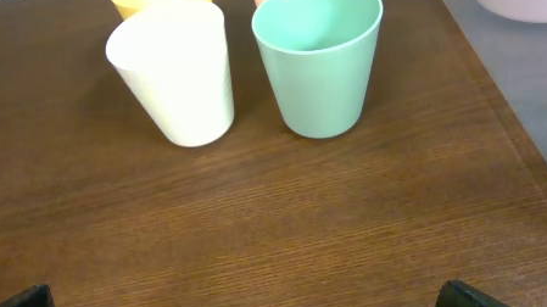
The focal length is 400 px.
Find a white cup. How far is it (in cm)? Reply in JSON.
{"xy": [167, 48], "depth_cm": 28.1}
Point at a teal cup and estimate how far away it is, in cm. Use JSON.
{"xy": [316, 22], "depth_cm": 27.2}
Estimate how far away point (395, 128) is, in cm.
27.6
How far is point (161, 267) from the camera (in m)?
0.243
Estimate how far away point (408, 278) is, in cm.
21.1
